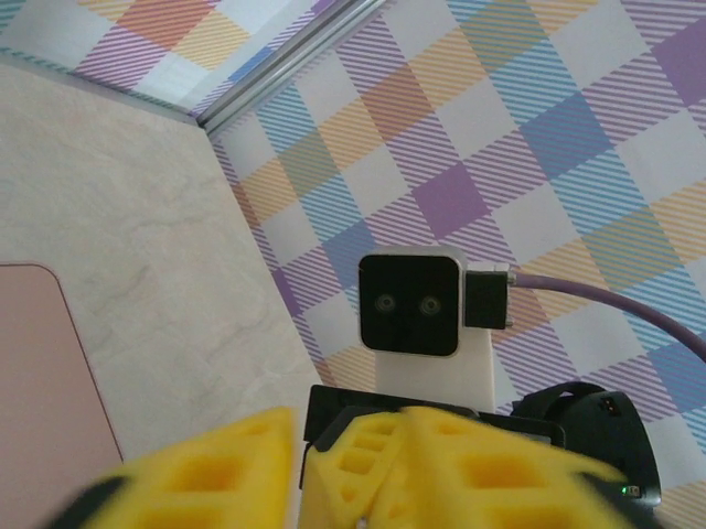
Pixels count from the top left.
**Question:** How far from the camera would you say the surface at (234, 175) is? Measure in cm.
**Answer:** 79.1

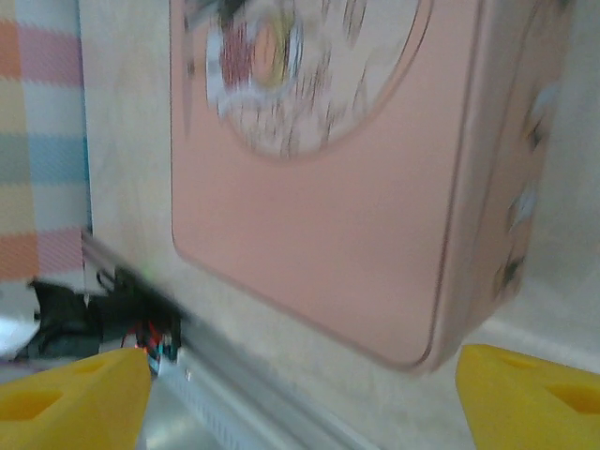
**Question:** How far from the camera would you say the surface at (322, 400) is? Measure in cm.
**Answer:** 27.3

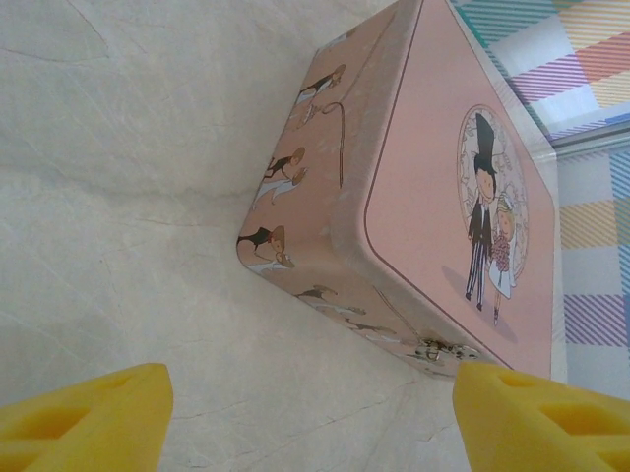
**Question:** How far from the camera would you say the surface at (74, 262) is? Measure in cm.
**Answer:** 15.2

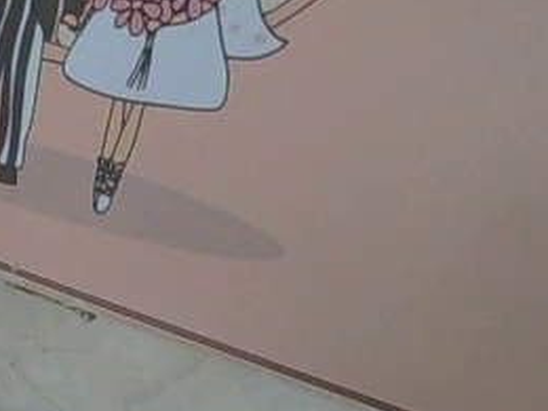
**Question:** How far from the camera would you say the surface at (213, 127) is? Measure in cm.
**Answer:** 15.1

